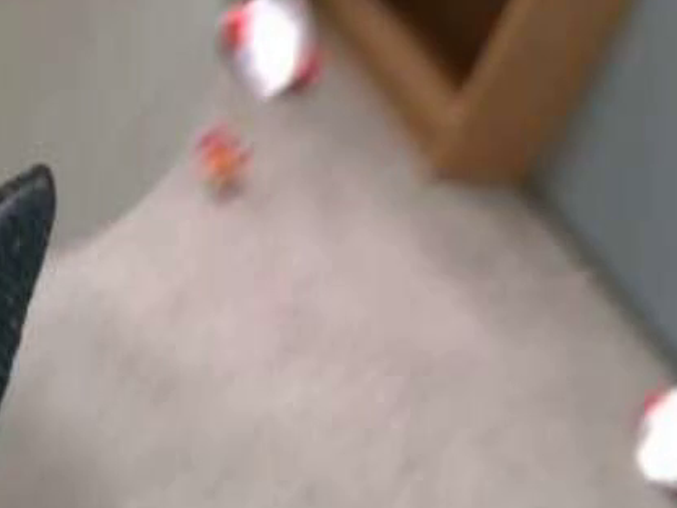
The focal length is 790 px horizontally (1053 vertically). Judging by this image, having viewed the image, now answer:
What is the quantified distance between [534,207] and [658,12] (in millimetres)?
329

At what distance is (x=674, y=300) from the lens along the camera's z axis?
124.4cm

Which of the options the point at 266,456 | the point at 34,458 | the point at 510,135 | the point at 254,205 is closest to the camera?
the point at 34,458

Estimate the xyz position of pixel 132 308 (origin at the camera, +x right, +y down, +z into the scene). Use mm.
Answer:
(-134, 26, 515)

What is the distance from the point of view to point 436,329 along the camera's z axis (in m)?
0.756

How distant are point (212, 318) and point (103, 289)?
79 mm

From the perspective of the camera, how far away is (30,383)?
16.90 inches

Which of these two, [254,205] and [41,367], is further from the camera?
[254,205]

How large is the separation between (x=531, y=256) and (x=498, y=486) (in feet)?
1.404

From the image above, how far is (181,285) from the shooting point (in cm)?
56.8

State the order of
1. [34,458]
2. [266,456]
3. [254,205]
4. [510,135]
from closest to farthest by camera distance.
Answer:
[34,458] < [266,456] < [254,205] < [510,135]

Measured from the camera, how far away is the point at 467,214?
1001 mm

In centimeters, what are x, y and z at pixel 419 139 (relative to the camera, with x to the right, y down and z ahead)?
(10.5, -11.5, 104.7)

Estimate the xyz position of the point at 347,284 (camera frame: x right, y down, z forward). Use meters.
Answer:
(0.007, 0.019, 0.707)

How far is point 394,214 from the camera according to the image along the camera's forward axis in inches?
34.43

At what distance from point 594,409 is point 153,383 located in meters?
0.539

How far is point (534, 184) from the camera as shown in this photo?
1.237 meters

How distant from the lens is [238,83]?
0.864 m

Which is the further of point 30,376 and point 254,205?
point 254,205

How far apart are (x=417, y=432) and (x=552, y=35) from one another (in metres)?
0.658

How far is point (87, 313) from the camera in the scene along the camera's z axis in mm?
487

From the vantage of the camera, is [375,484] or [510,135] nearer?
[375,484]

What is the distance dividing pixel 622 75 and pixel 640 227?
187mm
